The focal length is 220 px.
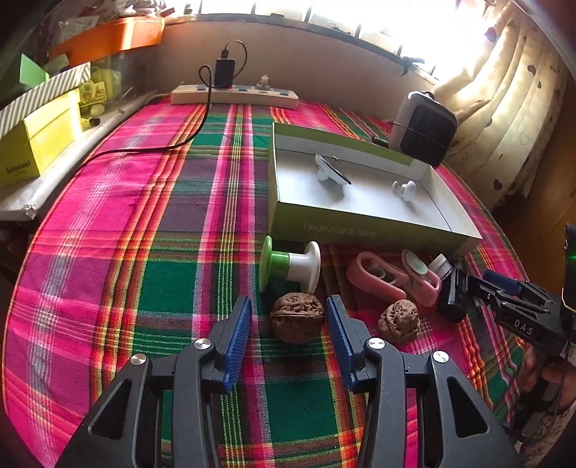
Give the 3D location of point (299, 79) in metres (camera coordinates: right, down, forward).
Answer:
(0.030, -0.433, 0.463)

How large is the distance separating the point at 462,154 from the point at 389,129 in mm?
390

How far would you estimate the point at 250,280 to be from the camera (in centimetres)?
13.9

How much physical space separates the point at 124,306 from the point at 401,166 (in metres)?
0.344

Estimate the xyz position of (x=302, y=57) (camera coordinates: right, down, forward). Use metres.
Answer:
(0.037, -0.477, 0.417)

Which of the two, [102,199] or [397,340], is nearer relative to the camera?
[397,340]

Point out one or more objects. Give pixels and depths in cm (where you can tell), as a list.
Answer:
- brown walnut (297,317): 10.7 cm
- ledge (59,163)
- power strip (234,95): 34.5 cm
- green-and-white knob (292,268): 12.3 cm

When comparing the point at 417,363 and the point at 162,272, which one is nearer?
the point at 417,363

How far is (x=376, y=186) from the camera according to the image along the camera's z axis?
245mm

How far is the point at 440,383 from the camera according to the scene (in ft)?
0.162

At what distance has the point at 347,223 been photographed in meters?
0.150

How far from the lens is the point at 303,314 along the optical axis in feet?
0.355

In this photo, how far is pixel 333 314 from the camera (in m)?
0.101

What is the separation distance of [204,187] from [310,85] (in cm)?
49.1

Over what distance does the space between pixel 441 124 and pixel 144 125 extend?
48.1cm

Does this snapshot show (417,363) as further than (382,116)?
No

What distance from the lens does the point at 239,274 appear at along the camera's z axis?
140mm

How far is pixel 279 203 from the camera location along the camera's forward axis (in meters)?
0.134
